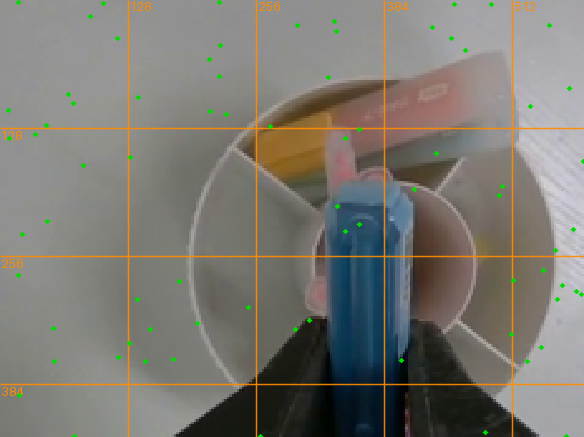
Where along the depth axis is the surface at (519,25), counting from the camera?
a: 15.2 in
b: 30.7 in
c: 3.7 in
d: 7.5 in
a
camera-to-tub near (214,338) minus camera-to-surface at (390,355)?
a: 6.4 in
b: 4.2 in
a
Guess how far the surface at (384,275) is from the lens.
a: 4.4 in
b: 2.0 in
a
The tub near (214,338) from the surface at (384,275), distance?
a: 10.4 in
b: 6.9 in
b
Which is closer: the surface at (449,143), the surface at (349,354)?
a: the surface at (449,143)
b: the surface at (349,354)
b
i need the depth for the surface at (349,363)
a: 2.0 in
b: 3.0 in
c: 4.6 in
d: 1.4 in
c
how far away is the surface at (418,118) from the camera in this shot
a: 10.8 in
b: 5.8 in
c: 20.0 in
a
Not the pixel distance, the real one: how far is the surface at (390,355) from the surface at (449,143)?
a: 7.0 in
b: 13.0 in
a
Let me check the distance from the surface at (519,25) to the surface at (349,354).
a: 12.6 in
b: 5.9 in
a
